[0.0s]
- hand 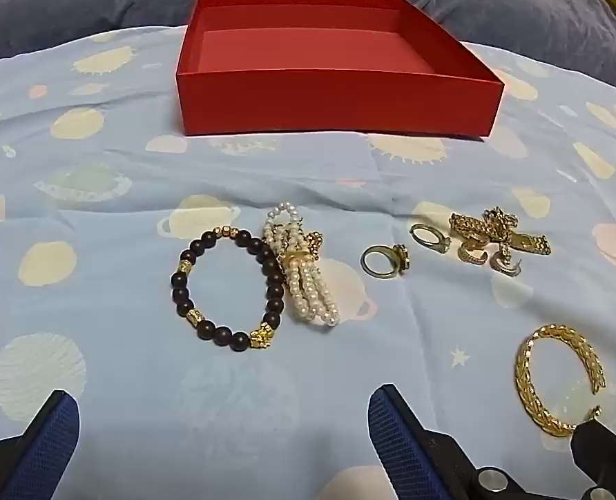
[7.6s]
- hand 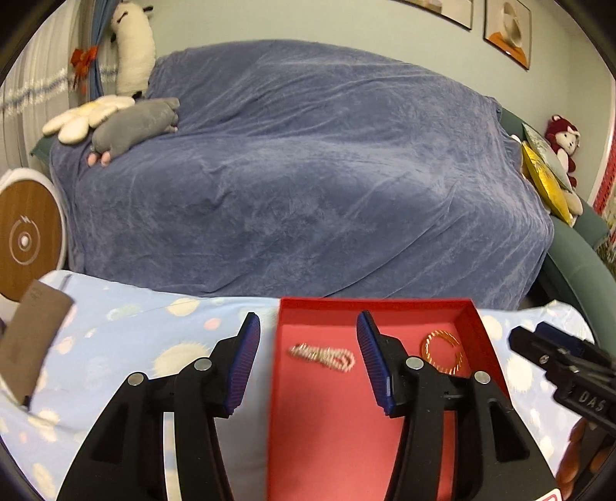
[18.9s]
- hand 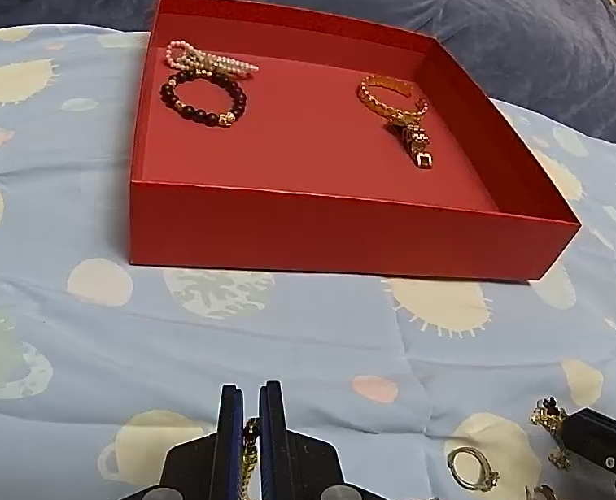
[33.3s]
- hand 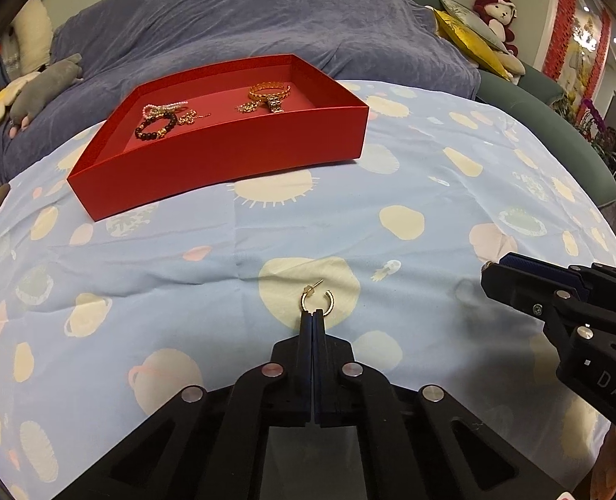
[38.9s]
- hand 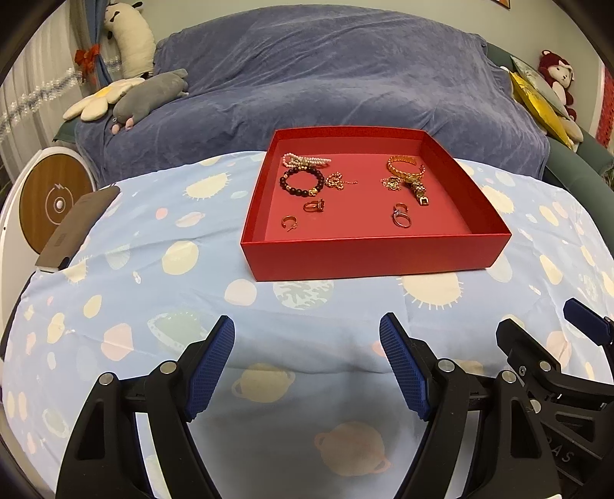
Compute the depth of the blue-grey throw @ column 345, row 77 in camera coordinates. 81.1 cm
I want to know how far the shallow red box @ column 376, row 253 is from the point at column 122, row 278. 27.4 cm
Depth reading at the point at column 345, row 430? 12.7 cm
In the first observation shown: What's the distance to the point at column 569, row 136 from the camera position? 35.6 cm
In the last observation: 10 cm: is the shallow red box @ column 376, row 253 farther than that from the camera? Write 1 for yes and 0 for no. 1
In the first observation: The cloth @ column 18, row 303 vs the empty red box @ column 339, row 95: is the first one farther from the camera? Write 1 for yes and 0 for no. 0
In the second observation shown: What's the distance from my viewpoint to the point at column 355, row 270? 71.6 cm
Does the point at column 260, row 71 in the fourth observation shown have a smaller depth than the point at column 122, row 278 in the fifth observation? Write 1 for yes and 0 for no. 0
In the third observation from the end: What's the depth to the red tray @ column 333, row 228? 22.7 cm
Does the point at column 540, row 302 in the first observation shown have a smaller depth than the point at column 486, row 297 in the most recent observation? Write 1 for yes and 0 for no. 0
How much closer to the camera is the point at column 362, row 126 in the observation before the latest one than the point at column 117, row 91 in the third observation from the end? 13.4 cm
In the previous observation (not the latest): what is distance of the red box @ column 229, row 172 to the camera 18.2 cm
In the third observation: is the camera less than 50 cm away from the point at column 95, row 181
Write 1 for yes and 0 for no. 1
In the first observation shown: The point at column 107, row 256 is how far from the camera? 20.8 cm
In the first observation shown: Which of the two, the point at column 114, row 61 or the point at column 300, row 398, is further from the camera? The point at column 114, row 61
